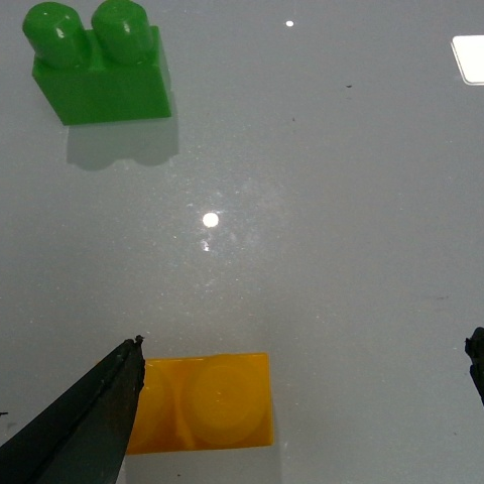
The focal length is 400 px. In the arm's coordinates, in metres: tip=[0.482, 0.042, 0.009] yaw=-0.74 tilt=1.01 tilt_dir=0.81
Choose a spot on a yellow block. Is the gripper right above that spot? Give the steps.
Yellow block: pixel (209, 402)
Where the gripper would land: (269, 388)
Gap right in the image ~ -0.023 m
Gap up in the image ~ -0.014 m
Image right, in the arm's axes = (cos(yaw), sin(yaw)) = (cos(-0.74), sin(-0.74)) = (0.738, -0.674)
Image up, in the arm's axes = (-sin(yaw), cos(yaw)) = (0.674, 0.738)
Move = gap right * image right + gap up * image up = -0.023 * (0.738, -0.674) + (-0.014) * (0.674, 0.738) = (-0.026, 0.005) m
Goal = tip + move = (0.482, 0.042) + (-0.026, 0.005) = (0.456, 0.047) m
Length of the move = sqrt((-0.026)**2 + 0.005**2) = 0.026 m
Lined up (within 0.02 m)? 0.026 >= 0.02, so no
